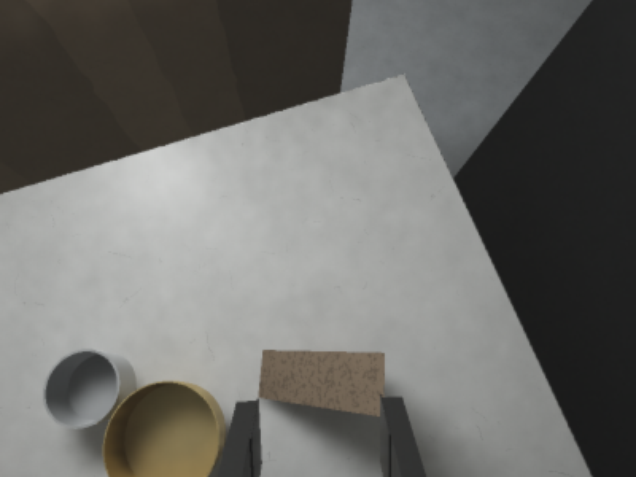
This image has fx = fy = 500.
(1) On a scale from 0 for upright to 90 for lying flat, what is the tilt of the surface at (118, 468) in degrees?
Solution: 2
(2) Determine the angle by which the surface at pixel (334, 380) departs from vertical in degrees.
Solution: 37
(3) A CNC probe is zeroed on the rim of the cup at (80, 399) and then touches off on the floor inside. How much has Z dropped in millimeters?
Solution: 44
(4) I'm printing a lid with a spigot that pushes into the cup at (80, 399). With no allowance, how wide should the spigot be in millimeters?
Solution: 66
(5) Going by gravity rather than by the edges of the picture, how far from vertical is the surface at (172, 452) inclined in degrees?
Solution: 90
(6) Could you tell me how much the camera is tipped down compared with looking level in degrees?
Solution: 76
